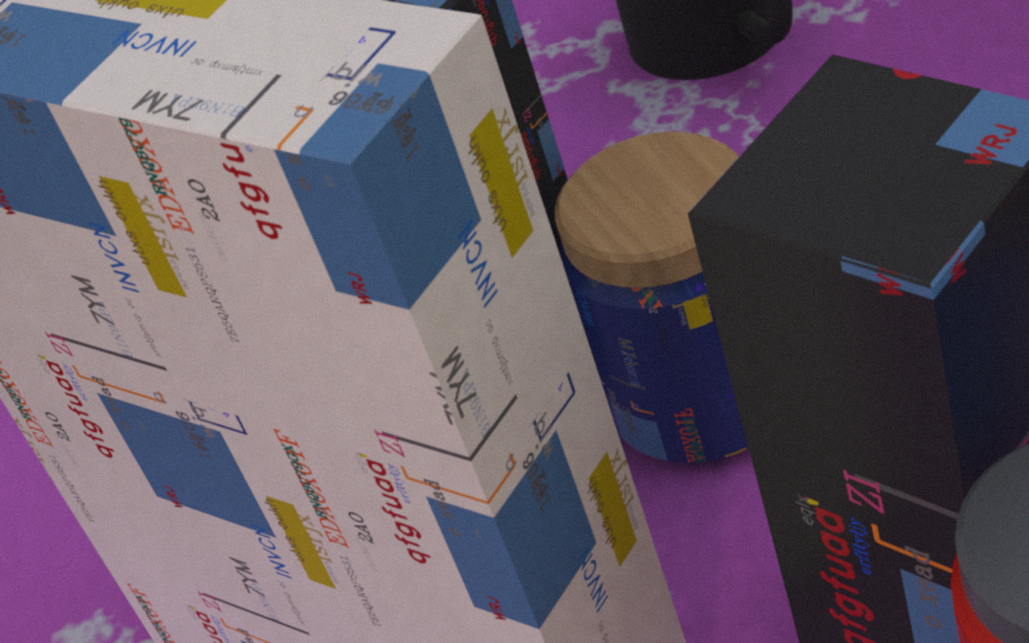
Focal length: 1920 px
line length the surface at (230, 574) to the jar located at (651, 293) (meters): 0.163
distance from camera to the surface at (749, 505) (meters): 0.667
the jar located at (651, 293) z-depth (meters): 0.630
farther item, the surface at (148, 176) vs the surface at (709, 29): surface at (709, 29)
